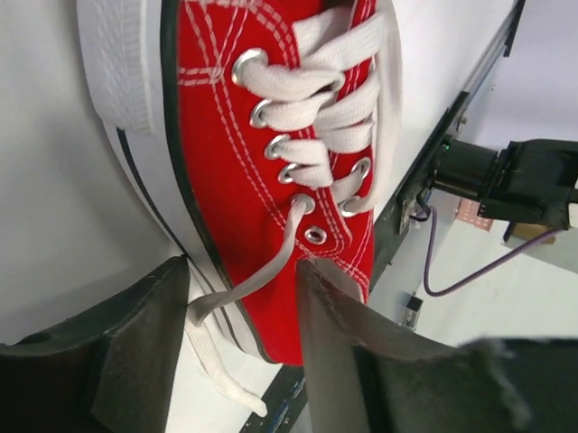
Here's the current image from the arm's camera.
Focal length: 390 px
1. How much more must the gripper move forward for its fingers to be level with the shoe? Tell me briefly.
0.007 m more.
